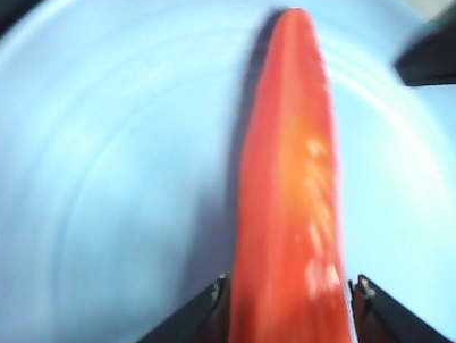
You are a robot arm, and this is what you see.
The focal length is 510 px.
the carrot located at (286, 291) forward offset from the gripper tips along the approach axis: 0.024 m.
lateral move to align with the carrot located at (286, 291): Left 0.003 m.
